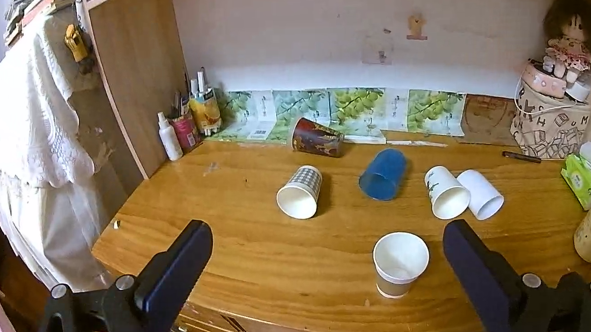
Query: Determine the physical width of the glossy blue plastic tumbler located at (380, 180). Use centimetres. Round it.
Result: 7 centimetres
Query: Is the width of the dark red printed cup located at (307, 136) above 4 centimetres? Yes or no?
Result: Yes
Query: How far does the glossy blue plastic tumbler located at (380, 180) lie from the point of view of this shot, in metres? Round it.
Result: 0.50 metres
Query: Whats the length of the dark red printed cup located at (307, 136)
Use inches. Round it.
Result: 5 inches
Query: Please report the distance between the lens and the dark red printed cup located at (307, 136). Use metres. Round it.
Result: 0.61 metres
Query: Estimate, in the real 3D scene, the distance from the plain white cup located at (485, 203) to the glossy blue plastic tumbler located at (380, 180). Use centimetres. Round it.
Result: 20 centimetres
